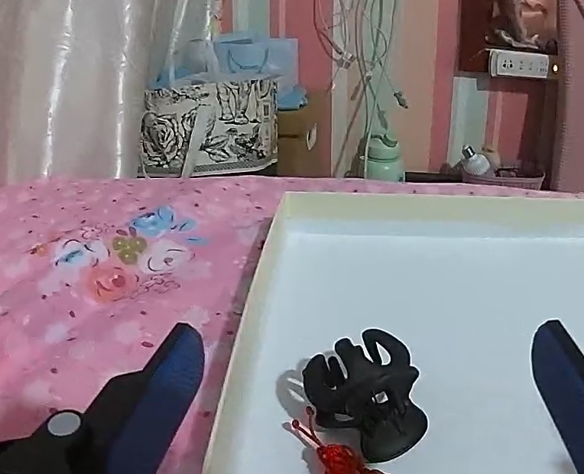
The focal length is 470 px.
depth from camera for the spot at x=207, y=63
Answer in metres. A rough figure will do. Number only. 0.79
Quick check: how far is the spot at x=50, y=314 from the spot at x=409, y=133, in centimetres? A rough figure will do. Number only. 96
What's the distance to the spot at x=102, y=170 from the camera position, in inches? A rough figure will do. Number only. 22
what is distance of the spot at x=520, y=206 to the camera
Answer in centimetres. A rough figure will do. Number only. 32
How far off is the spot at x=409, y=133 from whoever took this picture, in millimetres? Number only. 1069
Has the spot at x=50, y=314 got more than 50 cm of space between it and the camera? No.
